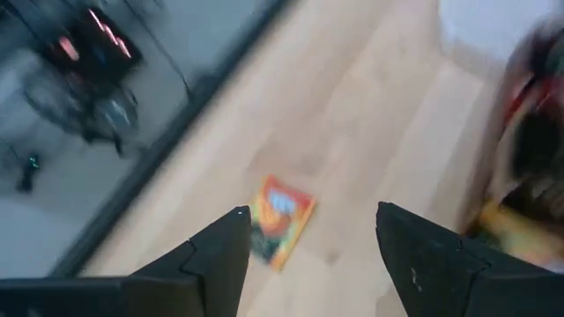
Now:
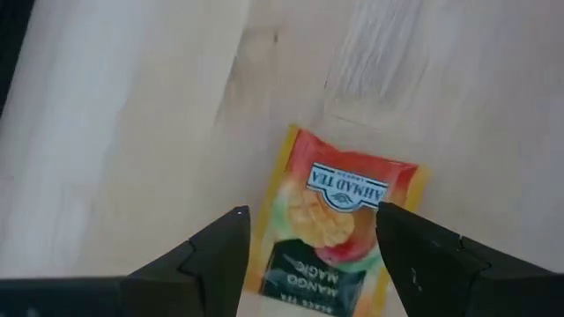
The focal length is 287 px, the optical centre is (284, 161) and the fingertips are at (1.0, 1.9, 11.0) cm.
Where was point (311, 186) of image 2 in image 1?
[268, 199]
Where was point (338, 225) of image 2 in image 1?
[274, 218]
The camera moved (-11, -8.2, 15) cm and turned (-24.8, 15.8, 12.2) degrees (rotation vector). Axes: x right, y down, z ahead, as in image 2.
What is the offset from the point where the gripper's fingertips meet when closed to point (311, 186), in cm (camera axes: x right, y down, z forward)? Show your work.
In image 1: (268, 199)
Lens distortion: small
Corrected for the turn = (268, 199) rotated by (24.8, -15.8, -12.2) degrees = (178, 83)
Parallax in x = 178 − 311 = -133 px
Pixels from centre = 178 − 284 = -106 px
Depth = (focal length × move right − pixels from centre × move ahead) / parallax = (287 × (-11) − (-106) × 15) / (-133) = (-3157 − (-1590)) / (-133) = -1567 / (-133) = 11.8 cm
Right of the camera = (x − centre x) × depth / focal length = (311 − 284) × 11.8 / 287 = 1.1 cm
Down from the camera = (y − centre y) × depth / focal length = (186 − 161) × 11.8 / 287 = 1.0 cm
From the fingertips = (right, down, depth) − fingertips = (1.1, 1.0, 11.8) − (1.0, 1.9, 11.0) = (0.1, -0.9, 0.8) cm
Would the fingertips close on that exact spot? maybe
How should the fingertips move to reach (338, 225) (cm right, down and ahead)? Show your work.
In image 1: (274, 218)
Lens distortion: small
Corrected for the turn = (274, 218) rotated by (24.8, -15.8, -12.2) degrees = (190, 102)
Parallax in x = 190 − 338 = -148 px
Pixels from centre = 190 − 284 = -94 px
Depth = (focal length × move right − pixels from centre × move ahead) / parallax = (287 × (-11) − (-94) × 15) / (-148) = (-3157 − (-1410)) / (-148) = -1747 / (-148) = 11.8 cm
Right of the camera = (x − centre x) × depth / focal length = (338 − 284) × 11.8 / 287 = 2.2 cm
Down from the camera = (y − centre y) × depth / focal length = (225 − 161) × 11.8 / 287 = 2.6 cm
From the fingertips = (right, down, depth) − fingertips = (2.2, 2.6, 11.8) − (1.0, 1.9, 11.0) = (1.2, 0.7, 0.8) cm
Would the fingertips close on that exact spot? maybe
